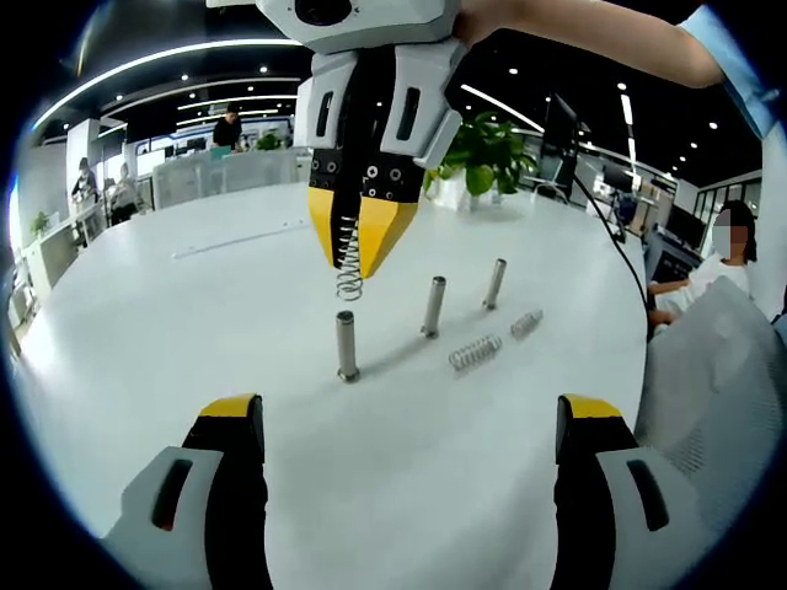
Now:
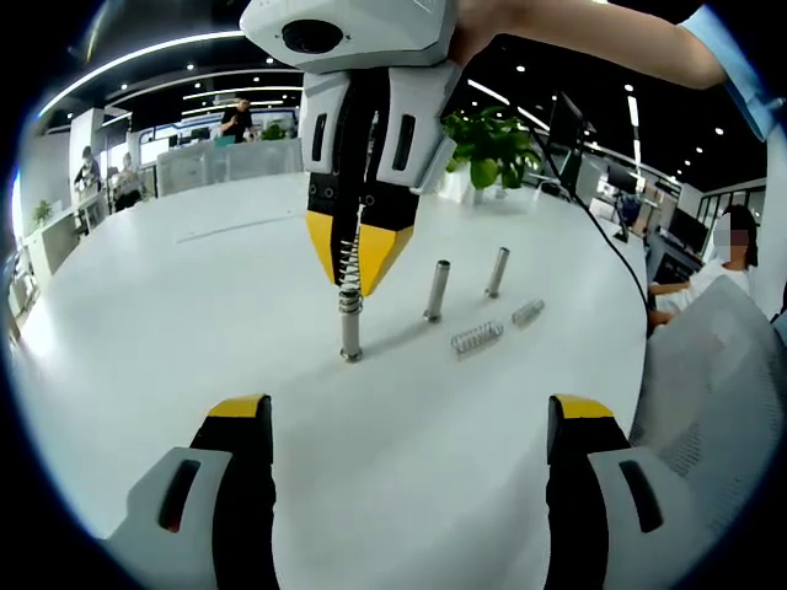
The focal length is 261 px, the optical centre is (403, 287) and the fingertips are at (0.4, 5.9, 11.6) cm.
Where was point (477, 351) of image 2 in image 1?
[475, 367]
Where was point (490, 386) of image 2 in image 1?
[488, 402]
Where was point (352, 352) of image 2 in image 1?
[349, 371]
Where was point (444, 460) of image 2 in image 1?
[443, 478]
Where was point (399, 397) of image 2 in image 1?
[396, 417]
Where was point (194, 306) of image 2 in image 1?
[193, 324]
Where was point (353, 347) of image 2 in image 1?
[350, 365]
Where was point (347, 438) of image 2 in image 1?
[345, 457]
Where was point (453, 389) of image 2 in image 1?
[451, 407]
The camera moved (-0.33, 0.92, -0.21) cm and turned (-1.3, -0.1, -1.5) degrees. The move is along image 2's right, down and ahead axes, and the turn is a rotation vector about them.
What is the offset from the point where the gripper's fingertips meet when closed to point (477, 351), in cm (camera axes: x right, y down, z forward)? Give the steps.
Same point in image 1: (475, 367)
Lens distortion: too large to triangulate
Depth by eye ≈ 21.1 cm
Right of the camera ≈ 6.3 cm
Down from the camera ≈ 5.5 cm
Offset = (right, down, depth) - fingertips = (6.3, 5.5, 21.1) - (0.4, 5.9, 11.6) = (5.9, -0.4, 9.5) cm
Would closing now pinch that exact spot? no
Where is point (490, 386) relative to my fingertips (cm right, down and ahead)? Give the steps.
Same point in image 1: (488, 402)
Lens distortion: too large to triangulate
Depth by eye ≈ 17.8 cm
Right of the camera ≈ 6.5 cm
Down from the camera ≈ 7.5 cm
Offset = (right, down, depth) - fingertips = (6.5, 7.5, 17.8) - (0.4, 5.9, 11.6) = (6.1, 1.6, 6.2) cm
Would closing now pinch that exact spot? no
